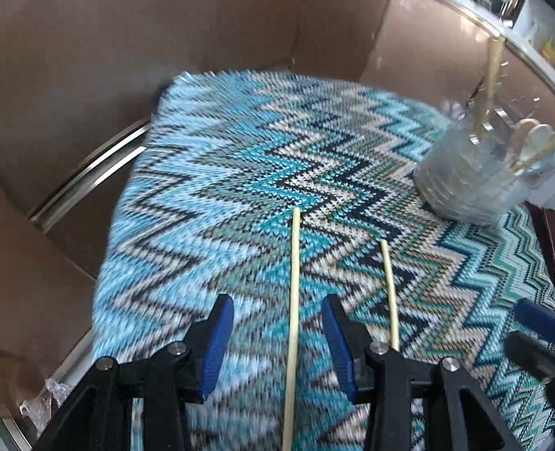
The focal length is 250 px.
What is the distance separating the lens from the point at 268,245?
0.18 meters

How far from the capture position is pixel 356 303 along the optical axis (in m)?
0.17

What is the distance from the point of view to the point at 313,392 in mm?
135

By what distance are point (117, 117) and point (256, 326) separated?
0.965ft

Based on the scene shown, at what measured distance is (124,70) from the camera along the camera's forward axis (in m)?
0.21

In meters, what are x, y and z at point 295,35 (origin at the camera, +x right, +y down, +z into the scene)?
(0.038, -0.403, 0.420)

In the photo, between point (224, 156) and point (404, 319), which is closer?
point (404, 319)

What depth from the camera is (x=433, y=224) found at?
0.22m

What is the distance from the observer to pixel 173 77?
28.3 cm

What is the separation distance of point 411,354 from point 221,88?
1.147 feet

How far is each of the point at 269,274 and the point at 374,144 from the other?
200 mm

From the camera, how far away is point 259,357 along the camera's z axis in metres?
0.14

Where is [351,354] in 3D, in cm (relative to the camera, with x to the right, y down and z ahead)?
(2.5, 4.4, 7.6)

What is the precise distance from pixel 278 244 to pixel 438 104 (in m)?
1.02

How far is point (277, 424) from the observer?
0.398ft

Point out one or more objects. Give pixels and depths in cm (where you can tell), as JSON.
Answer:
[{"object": "blue zigzag cloth", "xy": [240, 162], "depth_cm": 22.3}, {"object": "wire utensil holder", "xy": [475, 179]}]

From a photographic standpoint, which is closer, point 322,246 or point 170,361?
point 170,361

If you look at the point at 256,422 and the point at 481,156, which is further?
the point at 481,156
